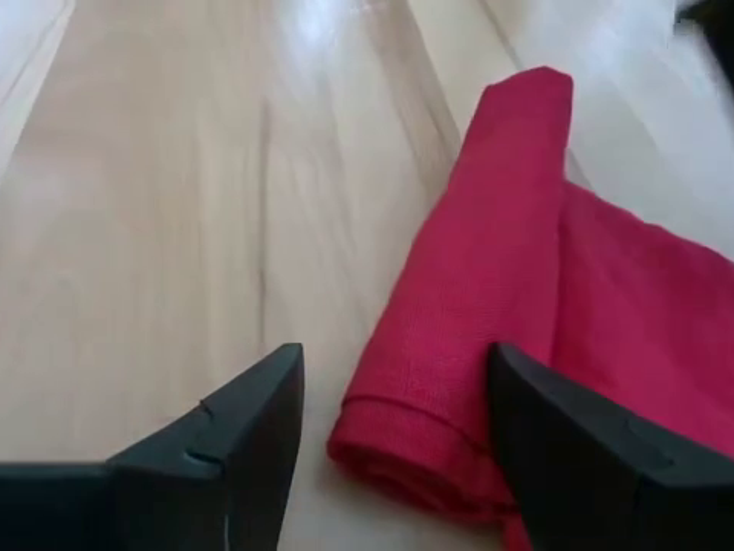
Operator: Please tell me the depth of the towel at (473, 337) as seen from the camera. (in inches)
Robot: 4.2
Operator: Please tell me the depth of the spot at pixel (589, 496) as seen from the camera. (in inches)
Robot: 2.7
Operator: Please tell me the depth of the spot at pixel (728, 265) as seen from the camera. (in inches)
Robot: 6.0
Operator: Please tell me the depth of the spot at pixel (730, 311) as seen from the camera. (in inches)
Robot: 5.7
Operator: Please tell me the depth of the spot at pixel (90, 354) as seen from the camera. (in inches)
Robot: 4.6
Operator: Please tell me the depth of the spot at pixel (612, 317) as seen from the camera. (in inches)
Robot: 5.4
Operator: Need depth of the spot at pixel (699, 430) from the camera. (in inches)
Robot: 4.9
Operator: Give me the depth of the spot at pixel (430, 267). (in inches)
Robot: 4.6
